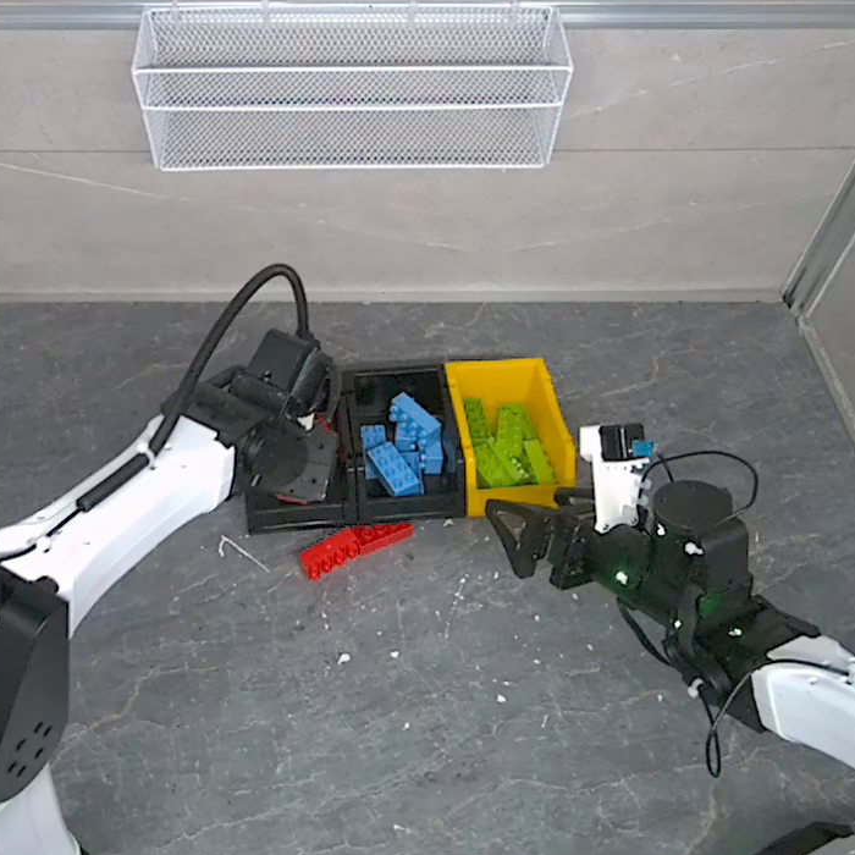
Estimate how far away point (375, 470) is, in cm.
100.9
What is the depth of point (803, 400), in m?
1.131
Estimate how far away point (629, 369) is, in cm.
116.0
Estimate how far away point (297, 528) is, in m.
0.986
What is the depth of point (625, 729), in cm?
86.3
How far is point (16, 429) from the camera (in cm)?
109.9
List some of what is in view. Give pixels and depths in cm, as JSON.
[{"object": "green lego brick", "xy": [500, 463], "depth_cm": 103.4}, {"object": "green long lego brick", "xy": [511, 424], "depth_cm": 105.1}, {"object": "green lego brick", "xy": [538, 465], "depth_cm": 101.9}, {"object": "blue long lego brick", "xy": [404, 483], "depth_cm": 99.7}, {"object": "white wire mesh basket", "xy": [215, 98], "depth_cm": 90.3}]
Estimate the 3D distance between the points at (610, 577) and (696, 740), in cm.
24.5
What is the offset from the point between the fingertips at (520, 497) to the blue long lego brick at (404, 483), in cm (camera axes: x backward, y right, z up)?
-14.2, -10.1, -0.3
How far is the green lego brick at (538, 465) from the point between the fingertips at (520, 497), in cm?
17.3
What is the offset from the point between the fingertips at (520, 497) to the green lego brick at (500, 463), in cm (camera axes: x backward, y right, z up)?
-17.8, 1.3, 1.5
